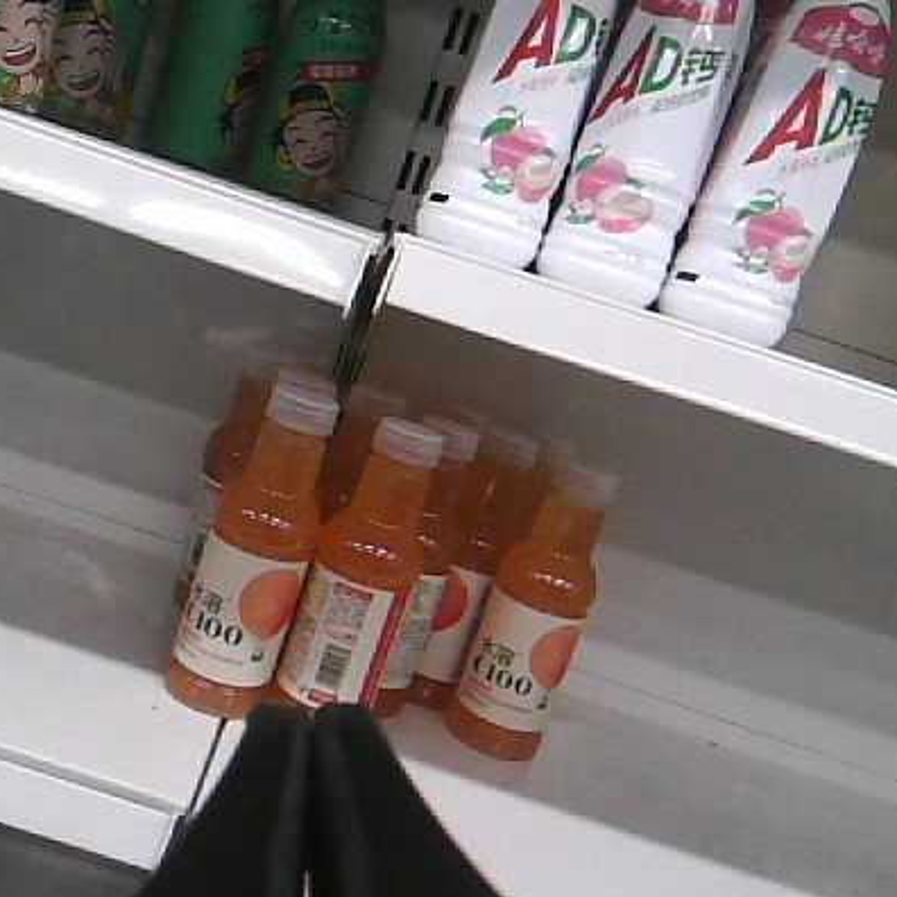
**Question:** From where this photo was taken, how far away is the shelf board @ column 293, row 248? (in centimeters)
**Answer:** 47.7 cm

**Question:** Lateral shift needed to align the end effector with the shelf board @ column 293, row 248? (in centimeters)
**Answer:** left by 0.3 cm

**Question:** Up-down offset from the TCP line to the shelf board @ column 293, row 248, per the wrist camera? (in centimeters)
**Answer:** up by 0.4 cm

